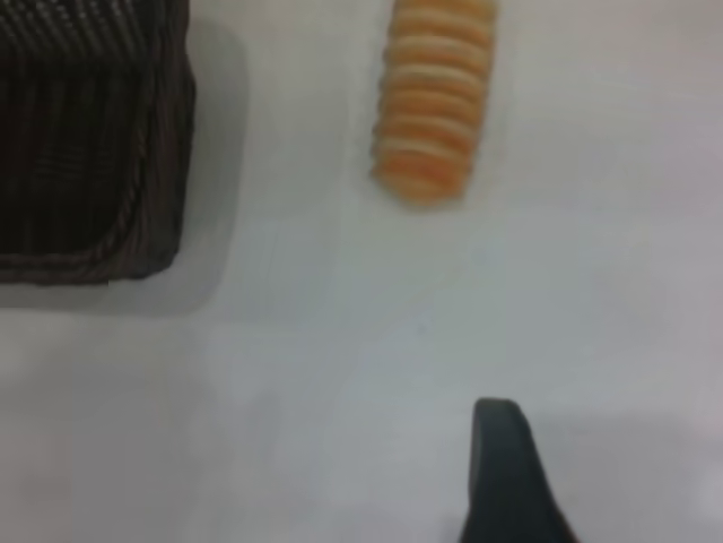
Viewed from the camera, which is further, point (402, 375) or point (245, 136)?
point (245, 136)

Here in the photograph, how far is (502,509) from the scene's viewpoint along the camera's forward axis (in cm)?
8.9

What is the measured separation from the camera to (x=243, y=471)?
1.281ft

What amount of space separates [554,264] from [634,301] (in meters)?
0.047

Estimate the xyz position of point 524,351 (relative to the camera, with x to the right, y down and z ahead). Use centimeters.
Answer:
(9.4, 4.1, 38.3)

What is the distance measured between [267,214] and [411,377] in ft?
0.441

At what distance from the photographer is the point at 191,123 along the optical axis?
0.431m

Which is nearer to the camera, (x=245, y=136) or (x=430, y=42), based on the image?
(x=430, y=42)

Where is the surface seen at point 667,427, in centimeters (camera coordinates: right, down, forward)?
(16.3, 7.8, 36.2)

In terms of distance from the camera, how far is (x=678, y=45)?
41.4cm

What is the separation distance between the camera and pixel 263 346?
406 millimetres

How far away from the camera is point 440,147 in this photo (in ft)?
1.240

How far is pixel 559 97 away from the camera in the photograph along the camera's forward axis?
0.417 m

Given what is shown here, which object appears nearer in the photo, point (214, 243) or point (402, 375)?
point (402, 375)

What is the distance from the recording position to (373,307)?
0.401 metres

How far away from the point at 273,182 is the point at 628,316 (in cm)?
22.2

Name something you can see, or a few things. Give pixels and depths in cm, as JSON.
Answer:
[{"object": "bread", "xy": [435, 102], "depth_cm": 38.4}]
